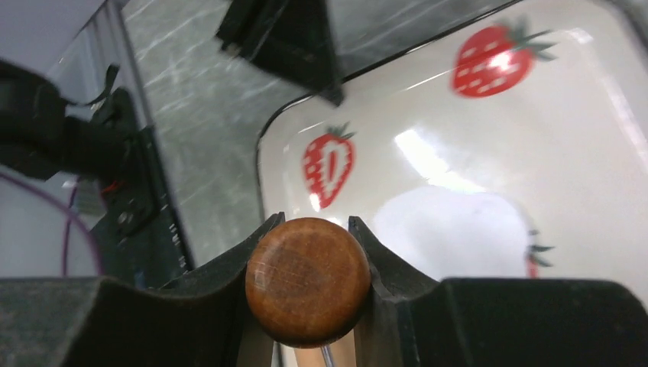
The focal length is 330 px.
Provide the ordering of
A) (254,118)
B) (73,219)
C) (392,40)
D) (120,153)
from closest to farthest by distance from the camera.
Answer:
(392,40) < (254,118) < (120,153) < (73,219)

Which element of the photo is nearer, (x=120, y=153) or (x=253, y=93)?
(x=253, y=93)

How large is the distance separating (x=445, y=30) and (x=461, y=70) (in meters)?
0.04

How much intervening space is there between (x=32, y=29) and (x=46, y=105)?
331mm

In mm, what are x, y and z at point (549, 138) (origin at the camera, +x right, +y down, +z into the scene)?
(134, -26, 201)

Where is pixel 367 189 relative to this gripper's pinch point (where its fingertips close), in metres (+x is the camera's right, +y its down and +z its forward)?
(0.034, -0.013, 0.099)

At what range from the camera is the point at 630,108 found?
0.597ft

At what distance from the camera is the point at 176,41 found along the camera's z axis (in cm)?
41.0

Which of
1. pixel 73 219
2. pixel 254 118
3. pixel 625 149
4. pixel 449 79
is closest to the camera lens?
pixel 625 149

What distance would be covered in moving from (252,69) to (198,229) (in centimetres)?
16.9

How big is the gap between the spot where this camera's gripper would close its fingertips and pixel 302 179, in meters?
0.13

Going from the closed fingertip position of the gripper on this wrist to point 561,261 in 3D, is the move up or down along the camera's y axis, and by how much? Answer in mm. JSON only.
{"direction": "down", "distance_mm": 26}

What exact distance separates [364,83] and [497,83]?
0.309 feet

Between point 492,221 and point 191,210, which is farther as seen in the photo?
point 191,210

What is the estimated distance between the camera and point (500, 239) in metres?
0.20

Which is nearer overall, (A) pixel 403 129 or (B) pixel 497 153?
(B) pixel 497 153

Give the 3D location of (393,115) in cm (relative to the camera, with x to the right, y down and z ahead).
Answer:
(4.8, -5.1, 25.1)

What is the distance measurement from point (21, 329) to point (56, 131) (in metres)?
0.35

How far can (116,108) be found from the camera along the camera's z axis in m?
0.42

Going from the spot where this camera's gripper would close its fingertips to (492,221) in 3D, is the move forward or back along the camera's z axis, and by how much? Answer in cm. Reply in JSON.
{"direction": "forward", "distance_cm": 5.5}

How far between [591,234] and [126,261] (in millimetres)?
408

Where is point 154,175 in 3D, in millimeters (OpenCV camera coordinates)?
(-194, -7, 364)

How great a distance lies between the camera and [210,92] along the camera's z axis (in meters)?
0.36

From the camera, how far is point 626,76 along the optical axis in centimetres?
18.4

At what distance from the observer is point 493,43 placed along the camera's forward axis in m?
0.23

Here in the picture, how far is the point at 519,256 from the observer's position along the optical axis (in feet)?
0.64

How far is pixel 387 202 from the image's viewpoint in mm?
239
